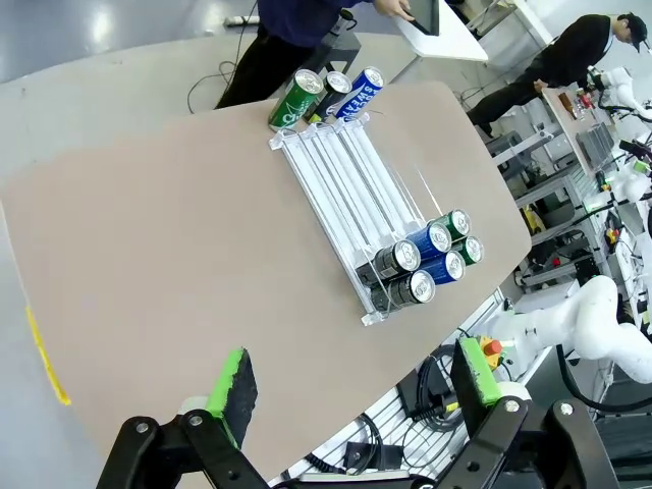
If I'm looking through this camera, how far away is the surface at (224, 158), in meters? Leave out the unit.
0.60

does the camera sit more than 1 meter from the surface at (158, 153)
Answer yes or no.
no

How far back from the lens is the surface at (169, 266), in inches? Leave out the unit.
20

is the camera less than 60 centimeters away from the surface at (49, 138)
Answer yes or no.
no

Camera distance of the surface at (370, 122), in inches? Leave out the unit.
32

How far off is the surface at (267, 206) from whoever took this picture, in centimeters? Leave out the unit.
62

